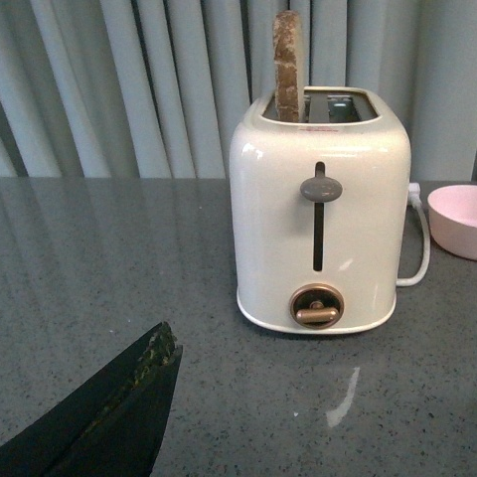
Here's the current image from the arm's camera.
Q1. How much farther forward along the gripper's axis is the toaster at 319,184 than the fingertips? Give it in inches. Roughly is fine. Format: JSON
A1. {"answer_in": 5}

